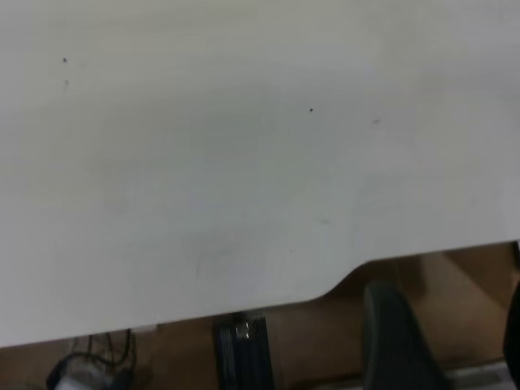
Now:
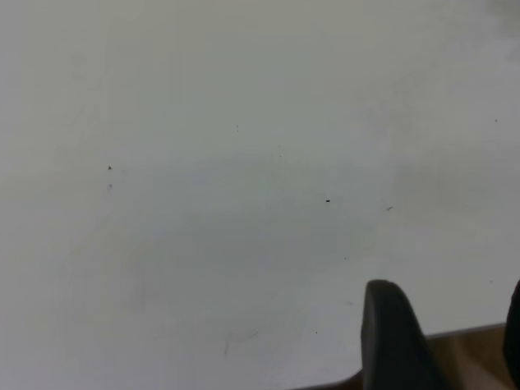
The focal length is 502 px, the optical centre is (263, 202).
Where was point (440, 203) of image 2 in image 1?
[430, 117]
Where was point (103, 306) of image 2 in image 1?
[68, 218]
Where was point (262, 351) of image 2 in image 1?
[235, 269]
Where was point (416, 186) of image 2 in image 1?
[407, 97]
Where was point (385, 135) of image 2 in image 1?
[379, 35]
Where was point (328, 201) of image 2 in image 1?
[311, 110]
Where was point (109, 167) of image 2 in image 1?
[65, 59]
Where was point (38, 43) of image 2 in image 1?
out of view
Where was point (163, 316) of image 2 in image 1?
[133, 231]
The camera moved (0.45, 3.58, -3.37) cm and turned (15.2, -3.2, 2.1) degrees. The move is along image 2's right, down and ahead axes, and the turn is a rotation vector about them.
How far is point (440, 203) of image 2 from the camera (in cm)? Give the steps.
In image 1: (430, 117)
Lens distortion: small
Corrected for the turn = (430, 117) rotated by (-15.2, 3.2, -2.1) degrees = (459, 244)
Disparity in y = 244 - 203 = 41 px
Pixels from centre = 244 - 202 = 42 px
Depth = (focal length * move down - pixels from centre * move ahead) / disparity = (502 * 3.58 - 42 * (-3.37)) / 41 = (1797.16 - (-141.54)) / 41 = 1938.7 / 41 = 47.3 cm
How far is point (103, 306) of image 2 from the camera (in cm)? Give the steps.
In image 1: (68, 218)
Lens distortion: small
Corrected for the turn = (68, 218) rotated by (-15.2, 3.2, -2.1) degrees = (95, 361)
Disparity in y = 361 - 306 = 55 px
Pixels from centre = 361 - 202 = 159 px
Depth = (focal length * move down - pixels from centre * move ahead) / disparity = (502 * 3.58 - 159 * (-3.37)) / 55 = (1797.16 - (-535.83)) / 55 = 2332.99 / 55 = 42.4 cm
